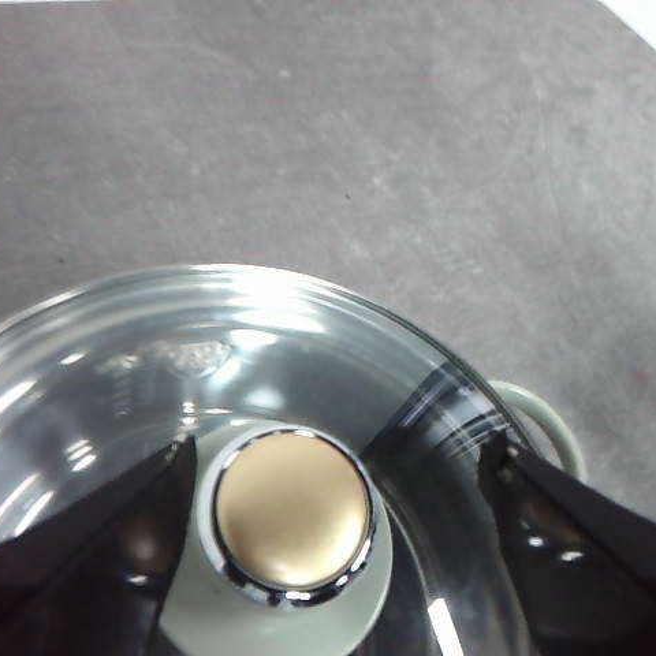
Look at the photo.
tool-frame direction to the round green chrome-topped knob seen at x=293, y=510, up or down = down
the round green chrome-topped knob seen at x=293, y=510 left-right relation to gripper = left
